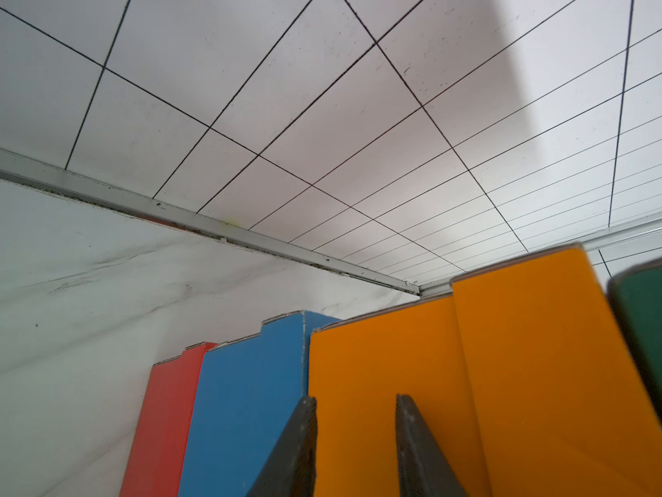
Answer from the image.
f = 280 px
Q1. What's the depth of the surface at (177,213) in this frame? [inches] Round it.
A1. 15in.

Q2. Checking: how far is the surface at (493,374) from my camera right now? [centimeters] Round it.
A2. 8cm.

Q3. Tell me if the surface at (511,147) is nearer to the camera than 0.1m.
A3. No.

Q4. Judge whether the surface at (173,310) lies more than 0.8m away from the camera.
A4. No.

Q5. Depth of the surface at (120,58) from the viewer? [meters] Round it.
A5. 0.21m.

